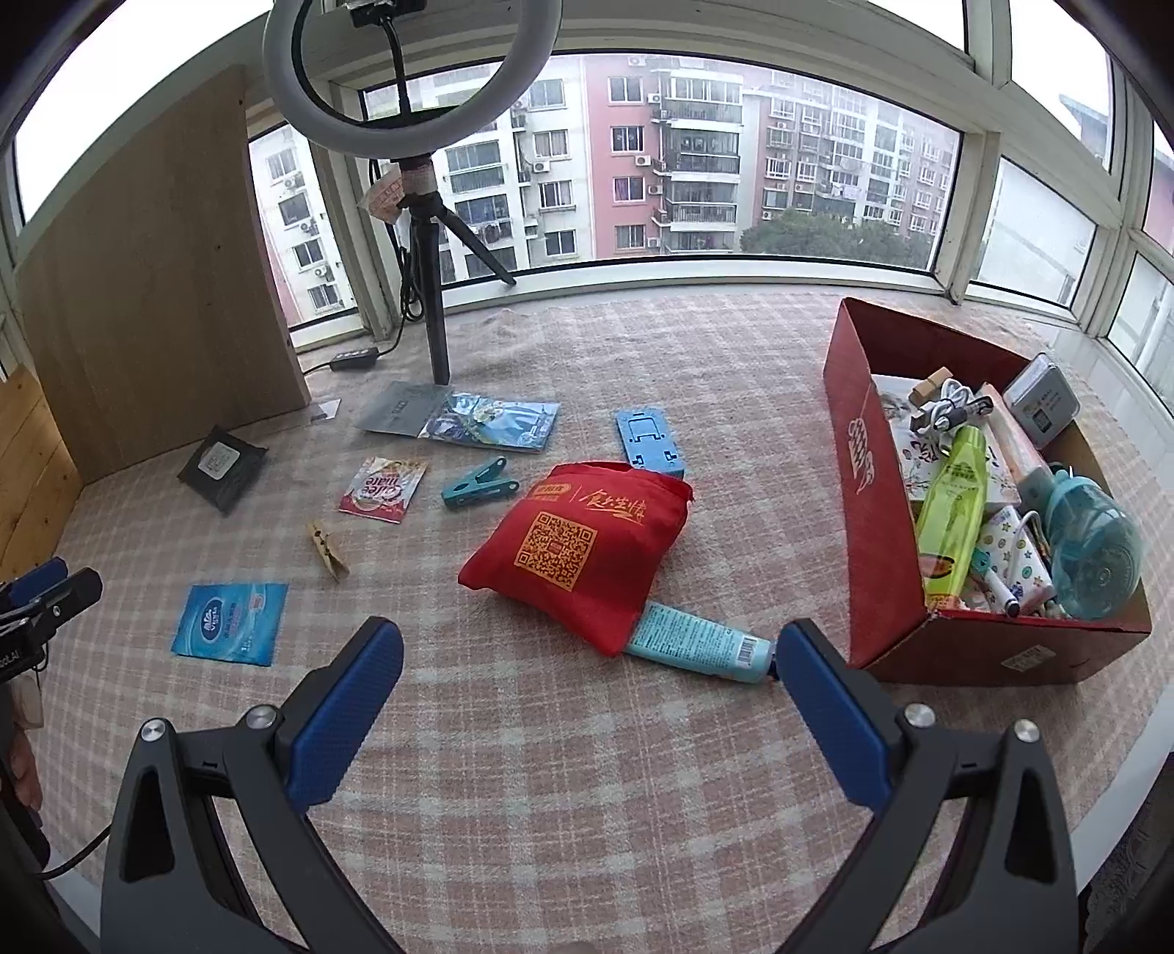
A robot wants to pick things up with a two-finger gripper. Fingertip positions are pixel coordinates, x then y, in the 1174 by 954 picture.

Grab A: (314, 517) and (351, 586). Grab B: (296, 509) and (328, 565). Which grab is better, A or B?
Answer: A

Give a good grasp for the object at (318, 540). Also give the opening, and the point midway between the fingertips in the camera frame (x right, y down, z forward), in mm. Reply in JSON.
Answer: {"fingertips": [[312, 562], [347, 536]], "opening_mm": 35, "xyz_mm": [-191, 44, 293]}

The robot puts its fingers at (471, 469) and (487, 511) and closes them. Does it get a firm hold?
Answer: Yes

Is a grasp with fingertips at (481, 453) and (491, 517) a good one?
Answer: Yes

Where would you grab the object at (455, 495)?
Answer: [[469, 463], [495, 514]]

